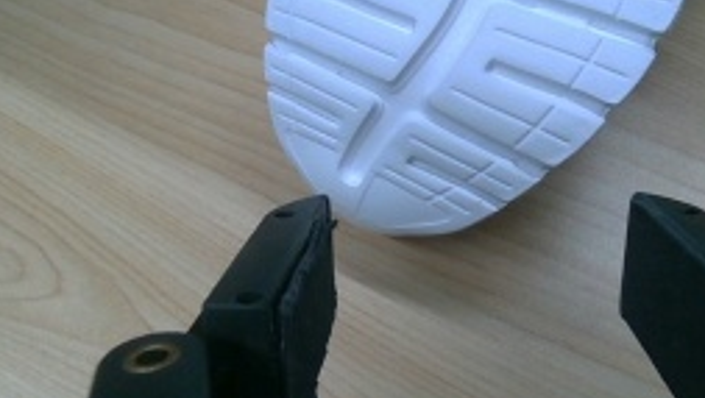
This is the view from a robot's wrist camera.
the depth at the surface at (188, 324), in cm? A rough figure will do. ~19 centimetres.
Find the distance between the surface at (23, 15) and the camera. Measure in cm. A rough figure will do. ~24 centimetres.
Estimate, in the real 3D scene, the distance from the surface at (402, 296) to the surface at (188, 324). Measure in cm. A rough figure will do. ~6 centimetres.
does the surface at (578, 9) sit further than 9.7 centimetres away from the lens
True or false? True.
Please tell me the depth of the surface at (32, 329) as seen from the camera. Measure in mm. ~192 millimetres.
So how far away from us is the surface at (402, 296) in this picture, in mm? ~179 millimetres.
